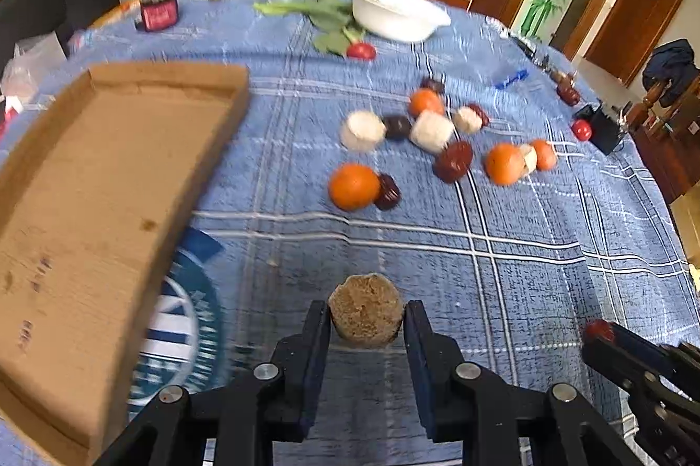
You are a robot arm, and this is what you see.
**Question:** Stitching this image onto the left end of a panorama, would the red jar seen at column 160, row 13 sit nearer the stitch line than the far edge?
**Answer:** no

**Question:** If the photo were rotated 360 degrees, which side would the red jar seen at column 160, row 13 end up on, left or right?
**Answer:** left

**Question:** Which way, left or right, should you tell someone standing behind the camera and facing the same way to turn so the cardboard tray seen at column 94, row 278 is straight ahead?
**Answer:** left

